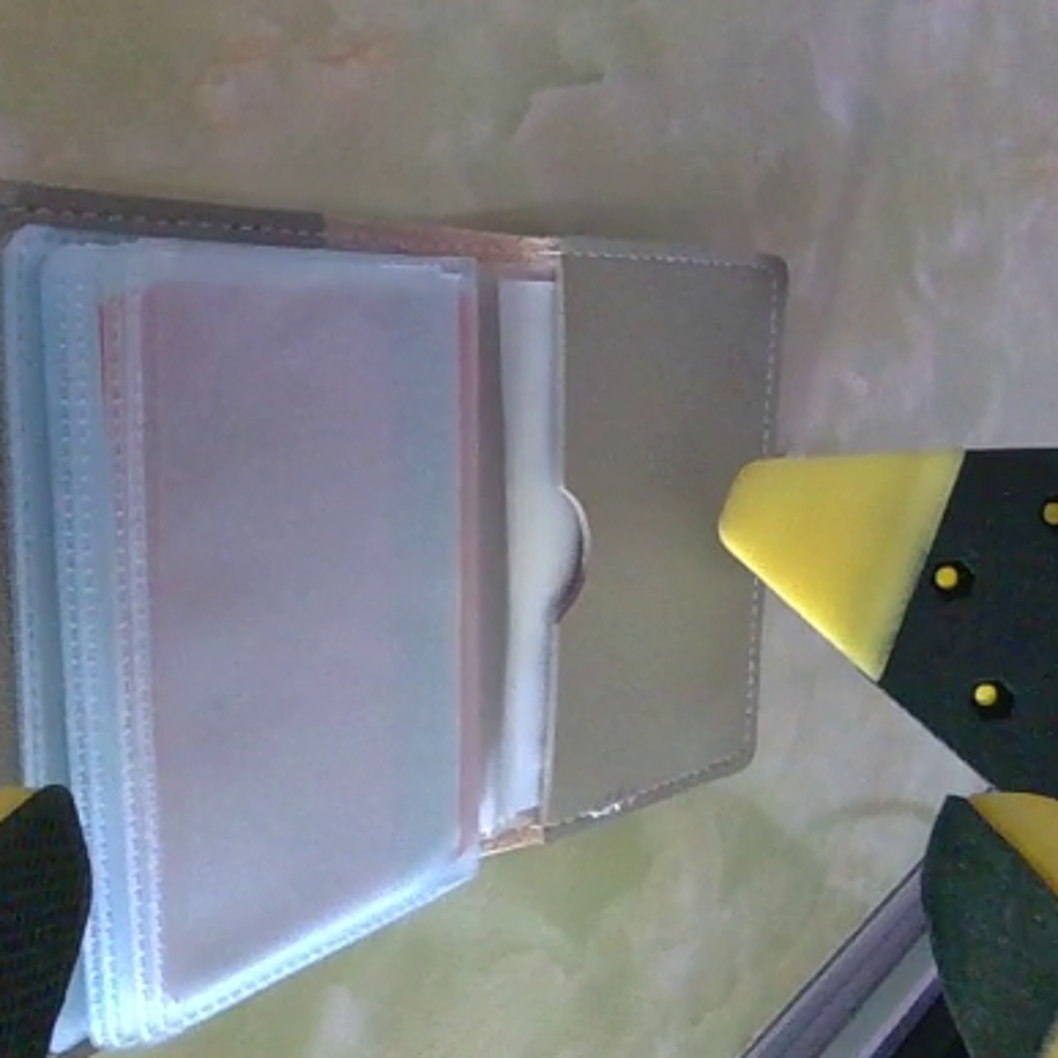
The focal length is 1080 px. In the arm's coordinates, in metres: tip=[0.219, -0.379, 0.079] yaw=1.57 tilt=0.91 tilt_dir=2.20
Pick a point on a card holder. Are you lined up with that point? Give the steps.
Card holder: pixel (116, 373)
Going straight down, the gripper lands at: (210, 676)
Offset right in the image ≈ -0.012 m
Offset up in the image ≈ 0.037 m
Image right, in the arm's axes = (cos(yaw), sin(yaw)) = (cos(1.57), sin(1.57)) = (0.001, 1.000)
Image up, in the arm's axes = (-sin(yaw), cos(yaw)) = (-1.000, 0.001)
Move = offset right × image right + offset up × image up = -0.012 × (0.001, 1.000) + 0.037 × (-1.000, 0.001) = (-0.037, -0.012) m
New position = tip + move = (0.219, -0.379) + (-0.037, -0.012) = (0.182, -0.391) m
Distance to move = √((-0.037)² + (-0.012)²) = 0.039 m
Lined up (within 0.02 m)? 0.039 ≥ 0.02, so no
